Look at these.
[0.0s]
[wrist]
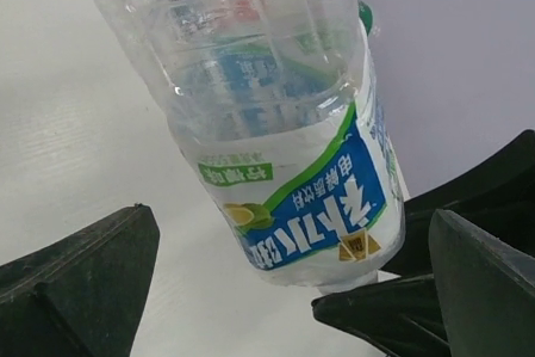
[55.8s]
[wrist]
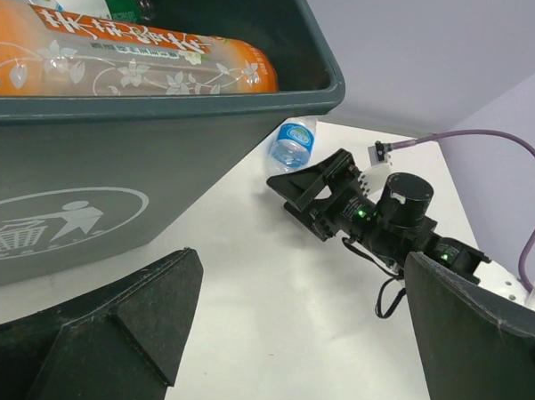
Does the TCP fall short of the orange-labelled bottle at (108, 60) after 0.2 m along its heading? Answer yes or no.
no
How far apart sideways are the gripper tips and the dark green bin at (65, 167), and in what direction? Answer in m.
0.117 m to the left
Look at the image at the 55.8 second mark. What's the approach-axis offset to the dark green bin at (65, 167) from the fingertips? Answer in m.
about 0.053 m
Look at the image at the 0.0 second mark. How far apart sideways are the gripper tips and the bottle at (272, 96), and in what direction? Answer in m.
0.005 m to the left
